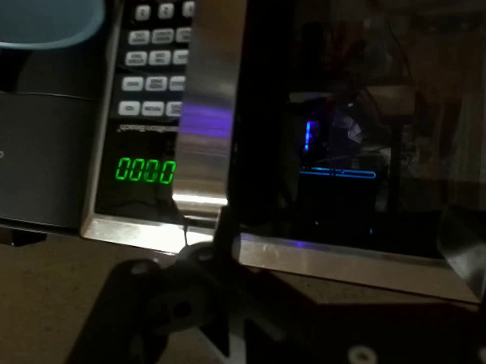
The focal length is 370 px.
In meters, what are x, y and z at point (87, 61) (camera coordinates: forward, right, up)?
(0.372, -0.149, 0.117)

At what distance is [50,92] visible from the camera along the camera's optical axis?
0.383 m

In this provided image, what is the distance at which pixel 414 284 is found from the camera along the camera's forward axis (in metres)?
0.174

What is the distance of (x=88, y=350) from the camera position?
81mm

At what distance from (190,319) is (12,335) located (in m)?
0.807

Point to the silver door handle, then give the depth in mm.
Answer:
(207, 116), 184 mm

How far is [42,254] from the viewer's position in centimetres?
75.4

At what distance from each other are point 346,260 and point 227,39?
12.7cm

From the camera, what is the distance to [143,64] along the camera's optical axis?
254mm

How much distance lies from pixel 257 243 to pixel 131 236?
0.088 m

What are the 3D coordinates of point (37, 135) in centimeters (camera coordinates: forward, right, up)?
(38.7, -20.3, 4.5)

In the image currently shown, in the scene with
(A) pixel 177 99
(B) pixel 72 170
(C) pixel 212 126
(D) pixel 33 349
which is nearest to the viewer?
(C) pixel 212 126

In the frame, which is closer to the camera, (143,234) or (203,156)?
(203,156)

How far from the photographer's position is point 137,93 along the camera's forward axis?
0.833 feet

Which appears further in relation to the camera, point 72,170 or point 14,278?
point 14,278

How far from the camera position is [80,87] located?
1.235 feet

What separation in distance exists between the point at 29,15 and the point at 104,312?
325 mm

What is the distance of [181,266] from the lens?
0.117 metres
